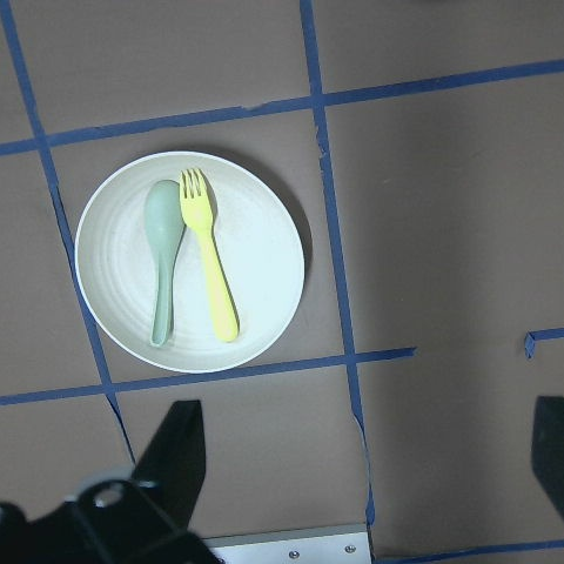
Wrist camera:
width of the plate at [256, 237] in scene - 195 mm.
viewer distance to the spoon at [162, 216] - 465 mm.
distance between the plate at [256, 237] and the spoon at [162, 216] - 81 mm.
